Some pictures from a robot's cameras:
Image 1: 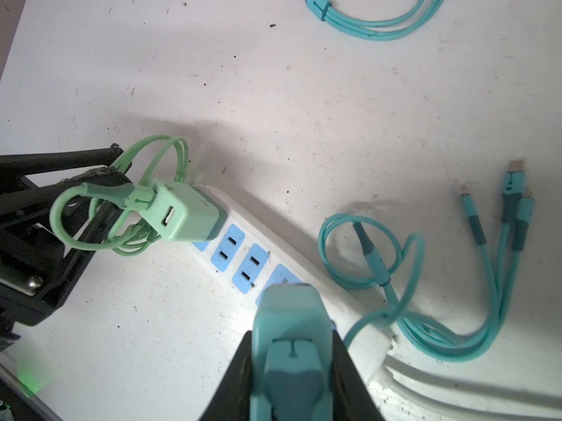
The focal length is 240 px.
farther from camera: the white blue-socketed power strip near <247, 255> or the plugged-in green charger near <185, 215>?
the white blue-socketed power strip
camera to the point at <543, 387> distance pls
about 13.6 cm
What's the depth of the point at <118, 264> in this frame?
about 26.0 cm
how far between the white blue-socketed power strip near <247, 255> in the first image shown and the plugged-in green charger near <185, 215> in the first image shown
about 5.3 cm
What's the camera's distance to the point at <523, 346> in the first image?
about 14.1 cm
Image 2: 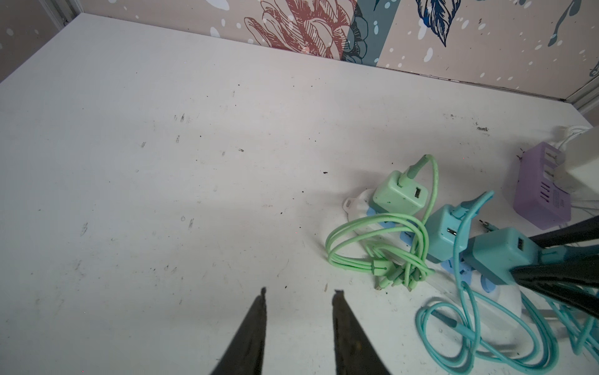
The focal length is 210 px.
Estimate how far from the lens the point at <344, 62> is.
about 45.0 cm
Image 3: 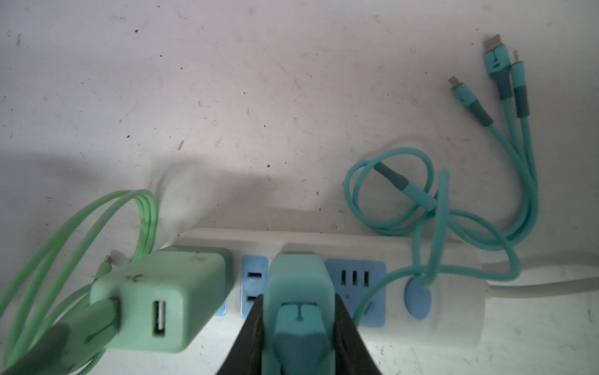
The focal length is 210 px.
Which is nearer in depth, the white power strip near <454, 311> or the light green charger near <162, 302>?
the light green charger
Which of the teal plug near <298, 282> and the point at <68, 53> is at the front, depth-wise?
the teal plug near <298, 282>
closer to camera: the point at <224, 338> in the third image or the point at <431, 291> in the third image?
the point at <431, 291> in the third image
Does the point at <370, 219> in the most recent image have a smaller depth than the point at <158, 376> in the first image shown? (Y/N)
Y
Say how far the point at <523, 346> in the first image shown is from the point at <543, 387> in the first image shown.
about 2.3 cm
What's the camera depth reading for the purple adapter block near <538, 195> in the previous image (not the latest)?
about 30.1 cm
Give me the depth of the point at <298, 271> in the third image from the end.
about 16.4 cm
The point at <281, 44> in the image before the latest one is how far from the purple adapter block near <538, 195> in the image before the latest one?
about 51.5 cm
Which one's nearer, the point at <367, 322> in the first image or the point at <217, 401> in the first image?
the point at <217, 401> in the first image
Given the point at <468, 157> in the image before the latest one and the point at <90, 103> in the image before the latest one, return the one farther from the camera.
the point at <468, 157> in the image before the latest one
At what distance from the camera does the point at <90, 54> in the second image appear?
about 33.3 cm
